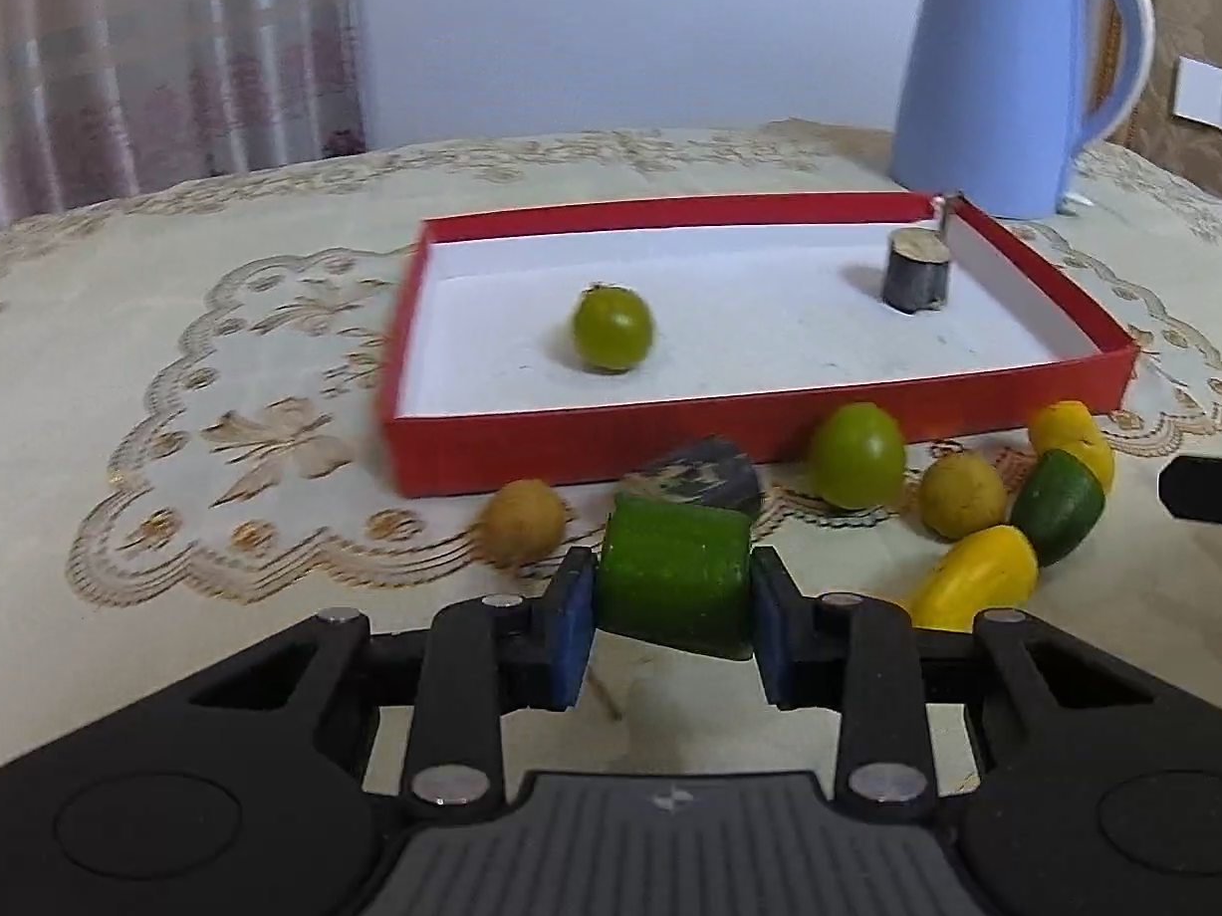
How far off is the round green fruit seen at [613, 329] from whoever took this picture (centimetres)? Approximately 29.8 centimetres.
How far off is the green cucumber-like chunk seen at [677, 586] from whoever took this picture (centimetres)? Approximately 13.3 centimetres.
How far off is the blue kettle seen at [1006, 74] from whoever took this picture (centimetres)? Approximately 47.9 centimetres.
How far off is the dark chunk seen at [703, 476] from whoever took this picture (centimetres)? Approximately 21.9 centimetres.
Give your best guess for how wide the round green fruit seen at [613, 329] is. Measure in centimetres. About 3.5 centimetres.
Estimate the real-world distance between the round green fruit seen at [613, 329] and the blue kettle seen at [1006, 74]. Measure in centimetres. Close to 38.7 centimetres.
